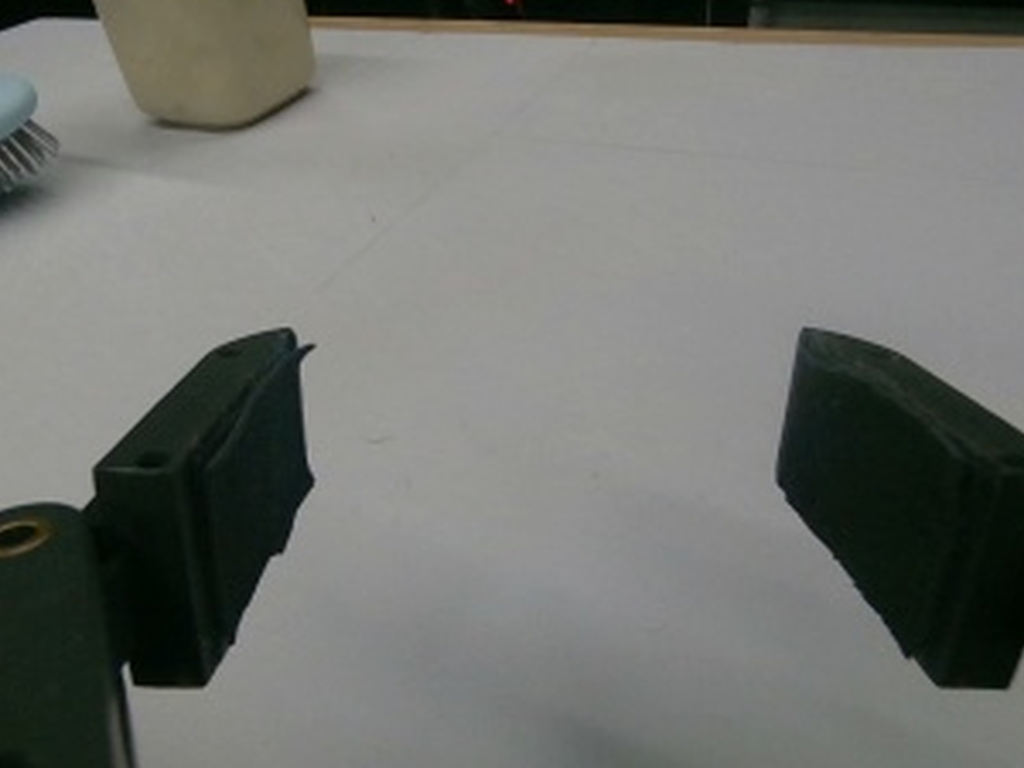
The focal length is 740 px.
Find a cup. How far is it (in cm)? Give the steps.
Pixel: (209, 35)
Opposite edges: (110, 39), (308, 39)
Size in pixels = 308 - 110 = 198 px
True size ≈ 9.5 cm
Distance from the camera = focal length * true size / size in pixels = 740 * 9.5 / 198 = 35.5 cm
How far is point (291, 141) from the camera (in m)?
0.36
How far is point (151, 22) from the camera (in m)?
0.34
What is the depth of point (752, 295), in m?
0.22
